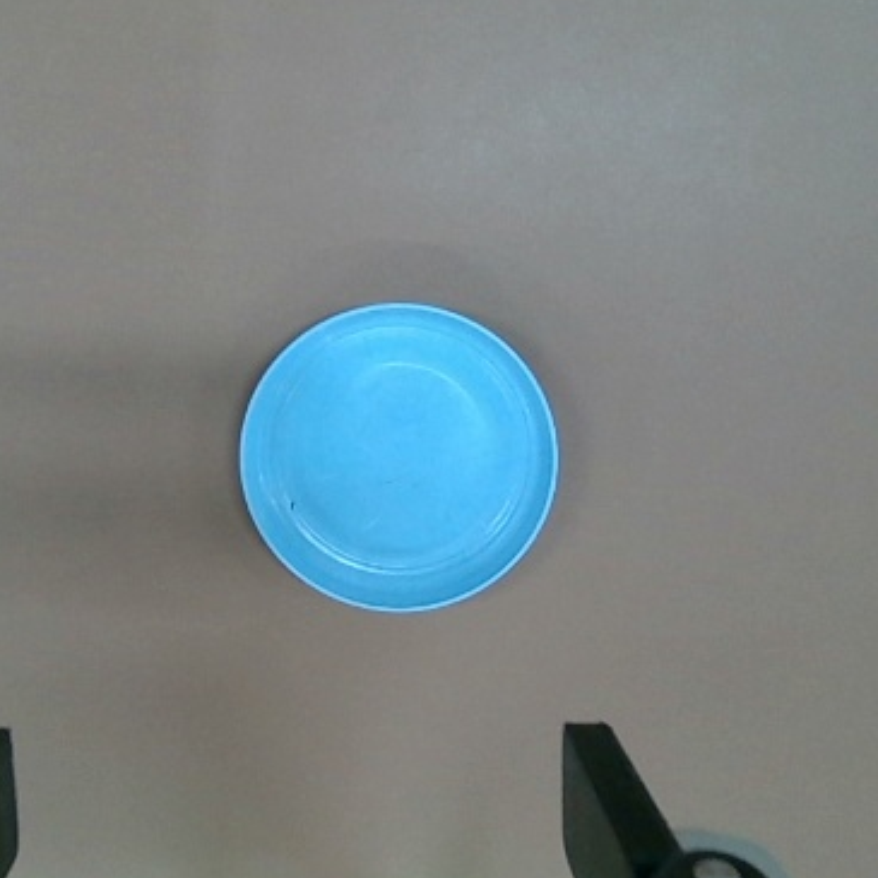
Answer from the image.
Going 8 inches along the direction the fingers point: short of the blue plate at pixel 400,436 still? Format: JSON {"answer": true}
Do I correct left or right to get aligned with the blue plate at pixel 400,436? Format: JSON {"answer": "right"}
